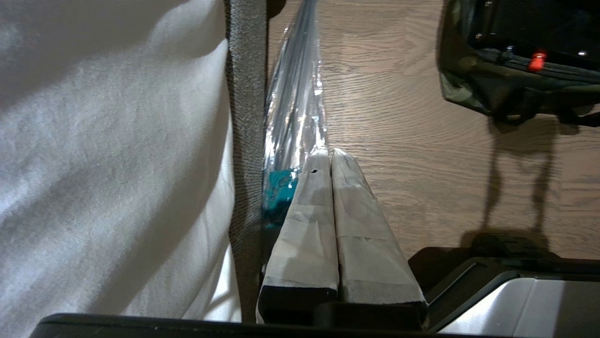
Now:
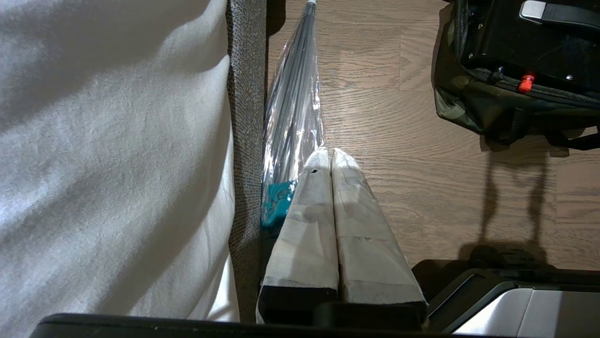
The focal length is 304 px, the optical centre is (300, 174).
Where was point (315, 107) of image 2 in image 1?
[316, 92]
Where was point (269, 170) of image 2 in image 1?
[270, 157]
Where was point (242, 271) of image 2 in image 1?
[243, 259]
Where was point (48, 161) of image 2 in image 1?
[27, 158]
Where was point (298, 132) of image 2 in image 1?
[299, 118]
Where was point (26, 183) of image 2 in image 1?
[4, 182]
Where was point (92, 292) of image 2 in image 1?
[82, 293]
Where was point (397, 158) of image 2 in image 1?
[400, 145]
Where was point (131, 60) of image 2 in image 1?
[119, 46]
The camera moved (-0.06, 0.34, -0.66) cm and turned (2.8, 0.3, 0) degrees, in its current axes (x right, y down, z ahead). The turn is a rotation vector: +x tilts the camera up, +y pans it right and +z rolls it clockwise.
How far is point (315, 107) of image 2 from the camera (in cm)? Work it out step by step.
Same point in image 1: (316, 92)
Lens distortion: small
Without the rotation = (316, 92) rotated by (-2.8, -0.3, 0) degrees = (314, 108)
Disparity in x = 314 − 315 = -1 px, too small to triangulate
Depth ≈ 58.0 cm
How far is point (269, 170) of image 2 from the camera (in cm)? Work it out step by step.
Same point in image 1: (270, 157)
Lens distortion: small
Without the rotation = (270, 157) rotated by (-2.8, -0.3, 0) degrees = (268, 172)
Disparity in y = 172 − 170 = 2 px, too small to triangulate
Depth ≈ 53.5 cm
